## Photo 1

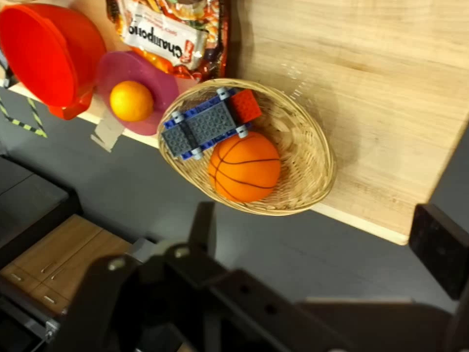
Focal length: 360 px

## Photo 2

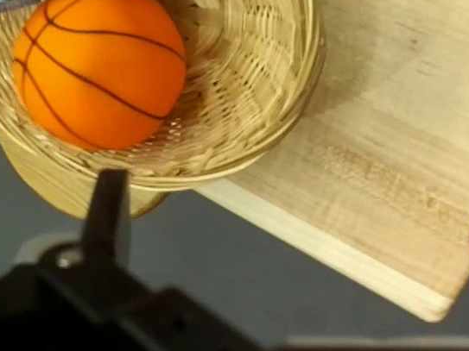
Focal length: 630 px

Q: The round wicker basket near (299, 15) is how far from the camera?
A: 25.1 centimetres.
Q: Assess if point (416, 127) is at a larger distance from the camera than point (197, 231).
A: Nope.
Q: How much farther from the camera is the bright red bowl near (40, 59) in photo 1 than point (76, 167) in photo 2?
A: 20.1 centimetres.
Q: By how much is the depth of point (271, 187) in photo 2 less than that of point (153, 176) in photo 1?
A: 184.3 centimetres.
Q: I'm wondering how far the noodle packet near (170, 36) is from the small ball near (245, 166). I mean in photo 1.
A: 16.5 centimetres.
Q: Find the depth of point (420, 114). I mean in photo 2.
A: 31.4 centimetres.
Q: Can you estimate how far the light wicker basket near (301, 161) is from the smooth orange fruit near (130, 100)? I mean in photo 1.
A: 23.9 centimetres.
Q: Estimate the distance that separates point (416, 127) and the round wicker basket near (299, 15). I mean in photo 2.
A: 9.9 centimetres.
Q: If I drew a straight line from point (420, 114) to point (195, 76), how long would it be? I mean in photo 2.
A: 11.8 centimetres.
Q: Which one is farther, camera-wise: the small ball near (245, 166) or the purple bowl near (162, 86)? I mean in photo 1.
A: The purple bowl.
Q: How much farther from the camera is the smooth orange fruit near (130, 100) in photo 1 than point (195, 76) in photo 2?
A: 13.8 centimetres.
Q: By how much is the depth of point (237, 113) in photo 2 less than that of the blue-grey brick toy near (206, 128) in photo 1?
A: 8.0 centimetres.
